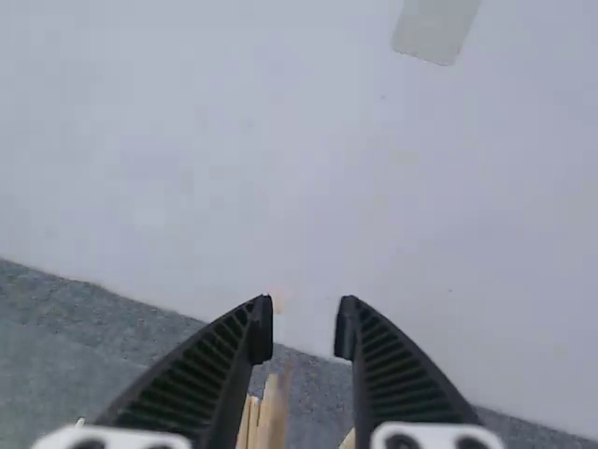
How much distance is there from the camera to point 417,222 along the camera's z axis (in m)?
0.437

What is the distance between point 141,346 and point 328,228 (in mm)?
227

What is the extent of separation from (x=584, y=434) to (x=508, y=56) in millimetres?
411

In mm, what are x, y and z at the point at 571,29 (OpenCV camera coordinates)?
(221, -164, 353)

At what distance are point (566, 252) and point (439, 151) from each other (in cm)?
16.5

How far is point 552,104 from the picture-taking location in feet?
1.232

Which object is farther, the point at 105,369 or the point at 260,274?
the point at 260,274

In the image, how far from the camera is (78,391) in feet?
1.214

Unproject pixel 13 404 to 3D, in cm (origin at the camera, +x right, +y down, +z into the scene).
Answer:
(-24.4, 14.9, 34.7)

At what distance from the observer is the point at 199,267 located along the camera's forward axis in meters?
0.503

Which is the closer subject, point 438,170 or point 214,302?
point 438,170

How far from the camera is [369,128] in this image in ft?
1.342

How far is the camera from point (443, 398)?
0.083 m

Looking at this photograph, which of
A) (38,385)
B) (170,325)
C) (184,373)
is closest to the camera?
(184,373)

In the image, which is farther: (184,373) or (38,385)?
(38,385)

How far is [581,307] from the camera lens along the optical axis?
44.2cm

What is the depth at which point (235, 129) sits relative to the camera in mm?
431

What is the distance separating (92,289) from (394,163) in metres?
0.369

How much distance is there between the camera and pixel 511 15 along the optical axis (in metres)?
0.356

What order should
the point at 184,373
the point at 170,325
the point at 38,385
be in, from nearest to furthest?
the point at 184,373 → the point at 38,385 → the point at 170,325

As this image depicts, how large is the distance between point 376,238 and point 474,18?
0.221 m

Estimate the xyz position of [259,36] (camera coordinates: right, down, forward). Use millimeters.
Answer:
(-45, -176, 394)

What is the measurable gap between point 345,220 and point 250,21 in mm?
213
